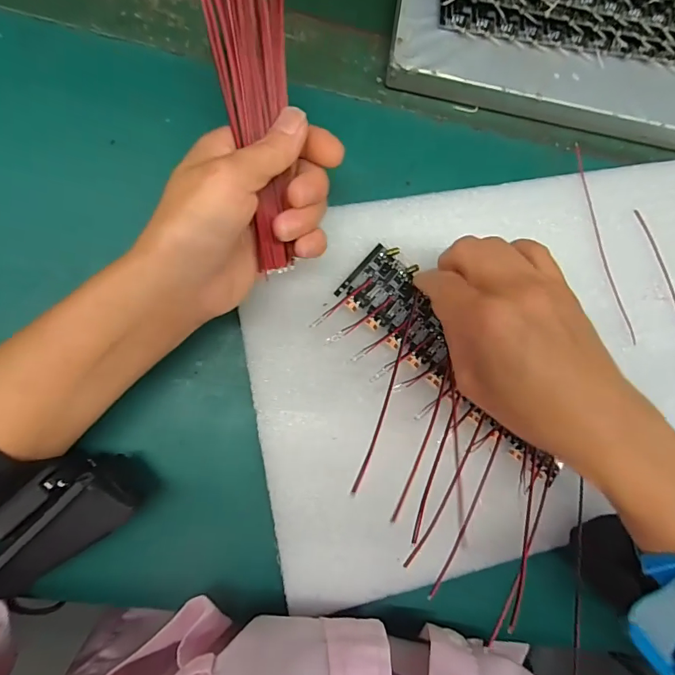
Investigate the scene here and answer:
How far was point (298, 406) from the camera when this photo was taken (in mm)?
244

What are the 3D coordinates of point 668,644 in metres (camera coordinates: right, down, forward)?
(0.126, 0.117, 0.172)

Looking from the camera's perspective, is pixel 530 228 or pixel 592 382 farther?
pixel 530 228

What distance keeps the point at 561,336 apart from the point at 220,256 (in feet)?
0.48

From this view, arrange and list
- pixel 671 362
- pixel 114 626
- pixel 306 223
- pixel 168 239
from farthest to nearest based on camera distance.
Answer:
pixel 671 362, pixel 114 626, pixel 306 223, pixel 168 239

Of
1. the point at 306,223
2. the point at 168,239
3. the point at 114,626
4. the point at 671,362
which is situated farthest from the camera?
the point at 671,362

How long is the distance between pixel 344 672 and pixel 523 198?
263 mm

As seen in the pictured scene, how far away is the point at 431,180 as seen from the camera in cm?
26.7

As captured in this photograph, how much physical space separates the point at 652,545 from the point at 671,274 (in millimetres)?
173

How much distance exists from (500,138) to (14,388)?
0.958 ft

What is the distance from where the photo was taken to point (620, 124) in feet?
0.89

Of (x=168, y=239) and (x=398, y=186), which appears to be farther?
(x=398, y=186)

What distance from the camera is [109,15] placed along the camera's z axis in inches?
9.96

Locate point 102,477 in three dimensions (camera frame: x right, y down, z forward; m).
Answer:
(-0.102, 0.060, 0.196)

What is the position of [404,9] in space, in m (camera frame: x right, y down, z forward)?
(0.040, -0.198, 0.251)

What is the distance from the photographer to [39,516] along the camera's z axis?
0.19 meters

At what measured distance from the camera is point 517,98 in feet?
0.85

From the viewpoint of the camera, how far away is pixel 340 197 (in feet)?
0.86

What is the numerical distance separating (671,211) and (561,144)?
0.269 feet

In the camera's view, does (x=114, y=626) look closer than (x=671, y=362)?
Yes

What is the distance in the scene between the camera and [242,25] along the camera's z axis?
18.4 cm

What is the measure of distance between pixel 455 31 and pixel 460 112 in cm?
4.5

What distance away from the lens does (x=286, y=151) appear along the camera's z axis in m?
0.19
